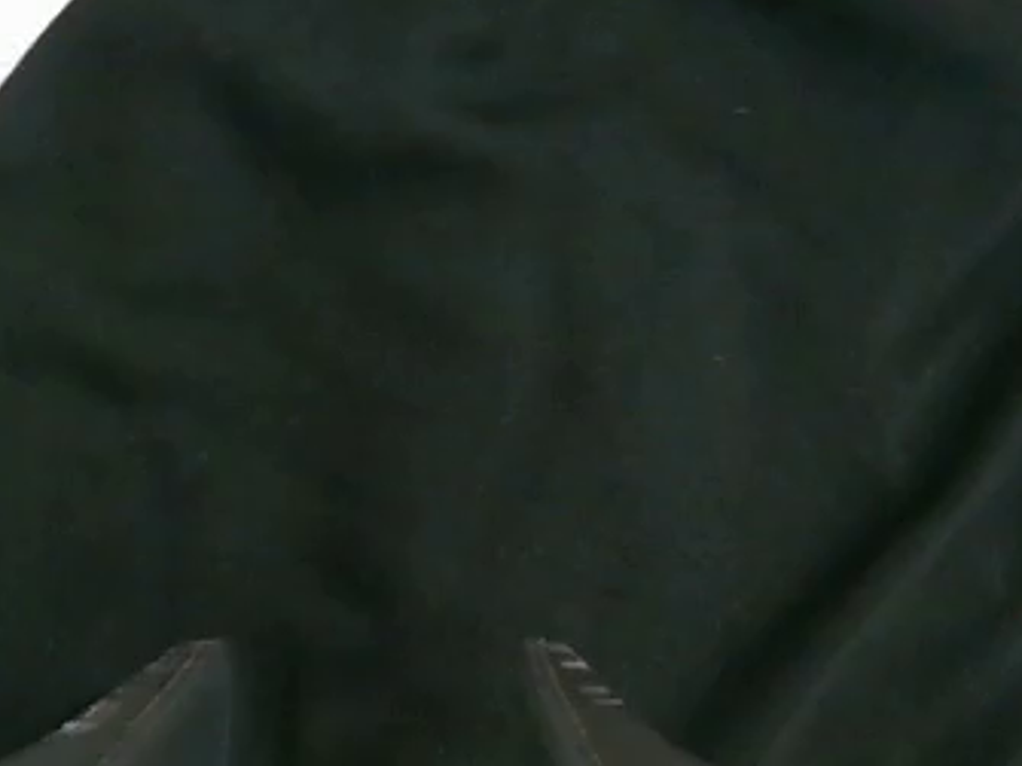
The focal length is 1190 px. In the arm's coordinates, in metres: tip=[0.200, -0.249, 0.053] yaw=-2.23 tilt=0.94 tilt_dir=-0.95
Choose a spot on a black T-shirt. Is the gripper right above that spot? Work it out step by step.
Black T-shirt: at (614, 218)
Spot straight below the gripper: (294, 648)
Error right in the picture ≈ 0.058 m
Error up in the picture ≈ 0.072 m
Picture right, in the arm's axes = (cos(yaw), sin(yaw)) = (cos(-2.23), sin(-2.23)) = (-0.612, -0.790)
Picture up, in the arm's axes = (-sin(yaw), cos(yaw)) = (0.790, -0.612)
Move = error right × picture right + error up × picture up = 0.058 × (-0.612, -0.790) + 0.072 × (0.790, -0.612) = (0.021, -0.090) m
Goal = tip + move = (0.200, -0.249) + (0.021, -0.090) = (0.221, -0.339) m
Length of the move = √(0.021² + (-0.090)²) = 0.092 m
Lined up (within 0.02 m)? 0.092 ≥ 0.02, so no
